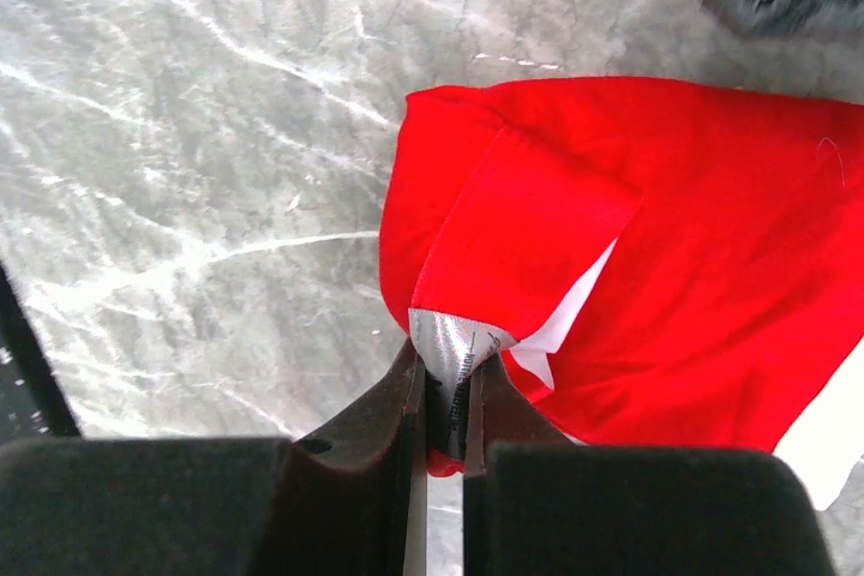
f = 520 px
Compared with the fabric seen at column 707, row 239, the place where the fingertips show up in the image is lower.
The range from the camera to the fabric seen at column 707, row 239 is 132 mm.
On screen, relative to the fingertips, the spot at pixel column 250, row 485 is lower.
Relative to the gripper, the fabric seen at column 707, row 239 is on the right.
